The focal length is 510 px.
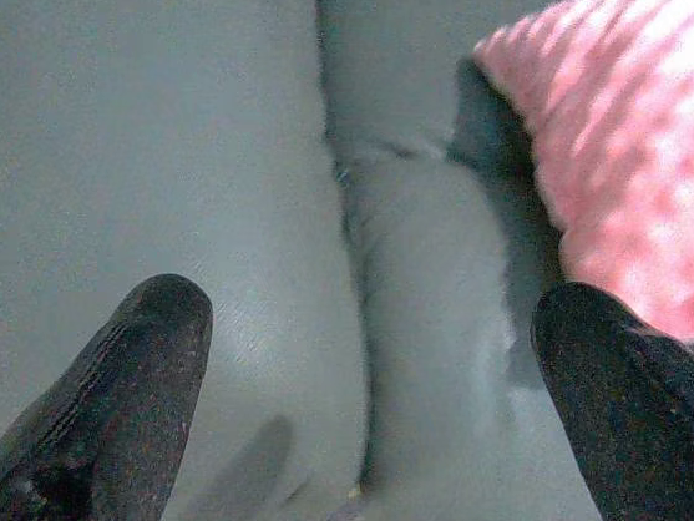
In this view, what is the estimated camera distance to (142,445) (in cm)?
7.1

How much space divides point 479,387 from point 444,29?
0.300 m

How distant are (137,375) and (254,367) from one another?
110mm

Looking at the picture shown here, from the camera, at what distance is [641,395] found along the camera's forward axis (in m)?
0.070

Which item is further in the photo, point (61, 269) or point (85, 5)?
point (85, 5)

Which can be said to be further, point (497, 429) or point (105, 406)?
point (497, 429)

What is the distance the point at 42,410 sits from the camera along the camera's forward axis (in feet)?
0.206

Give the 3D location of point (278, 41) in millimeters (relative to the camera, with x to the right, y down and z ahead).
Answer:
(-36, -115, 270)

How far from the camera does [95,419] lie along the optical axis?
0.062 m

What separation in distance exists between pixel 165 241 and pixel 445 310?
149 mm

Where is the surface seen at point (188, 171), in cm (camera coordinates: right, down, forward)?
(-6.0, -3.3, 19.1)

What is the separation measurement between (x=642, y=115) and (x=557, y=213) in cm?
6.1

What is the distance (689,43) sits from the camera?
25.0 cm

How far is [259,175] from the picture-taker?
0.211 metres

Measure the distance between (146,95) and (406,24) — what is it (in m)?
0.292

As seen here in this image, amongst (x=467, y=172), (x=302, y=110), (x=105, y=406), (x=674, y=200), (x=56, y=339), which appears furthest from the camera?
(x=467, y=172)

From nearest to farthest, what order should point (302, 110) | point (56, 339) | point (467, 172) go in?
point (56, 339) < point (302, 110) < point (467, 172)

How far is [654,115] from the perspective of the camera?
0.240 meters

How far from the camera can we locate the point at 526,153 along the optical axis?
33.6 centimetres

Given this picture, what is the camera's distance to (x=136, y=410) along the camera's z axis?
69 millimetres

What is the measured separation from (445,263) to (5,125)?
20.9cm

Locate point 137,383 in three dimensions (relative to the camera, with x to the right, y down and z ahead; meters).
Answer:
(-0.029, 0.017, 0.070)

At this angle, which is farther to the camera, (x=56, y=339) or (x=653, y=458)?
(x=56, y=339)
